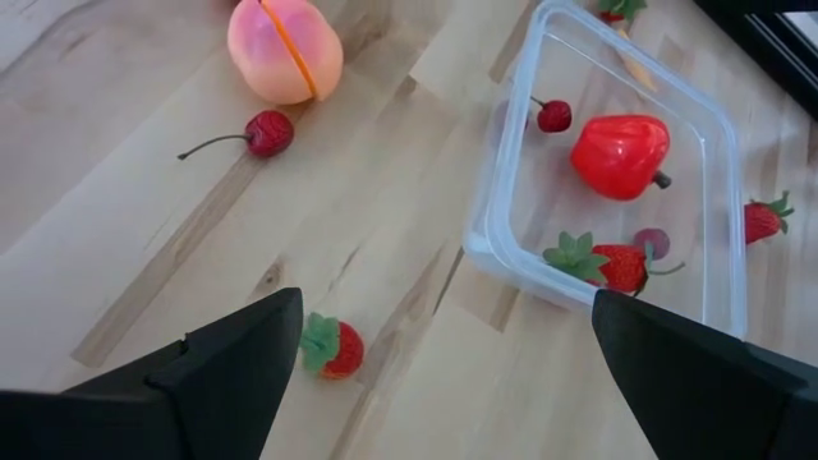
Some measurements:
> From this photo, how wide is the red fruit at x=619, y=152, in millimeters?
53 millimeters
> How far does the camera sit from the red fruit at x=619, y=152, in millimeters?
262 millimeters
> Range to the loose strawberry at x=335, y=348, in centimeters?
18.5 centimeters
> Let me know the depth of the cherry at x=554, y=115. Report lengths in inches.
11.0 inches
